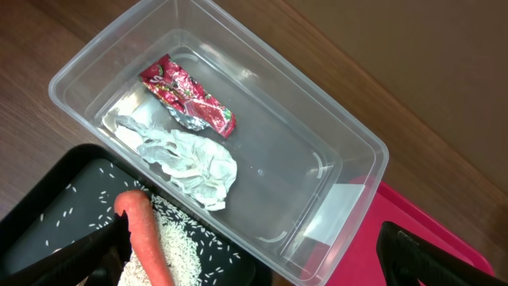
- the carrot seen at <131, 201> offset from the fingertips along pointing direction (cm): 15.5
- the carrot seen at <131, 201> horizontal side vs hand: left
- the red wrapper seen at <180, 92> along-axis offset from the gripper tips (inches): 10.6
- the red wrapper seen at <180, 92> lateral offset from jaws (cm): 9.9 left
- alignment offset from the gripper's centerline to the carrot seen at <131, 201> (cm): 13.5 left, then 10.9 down
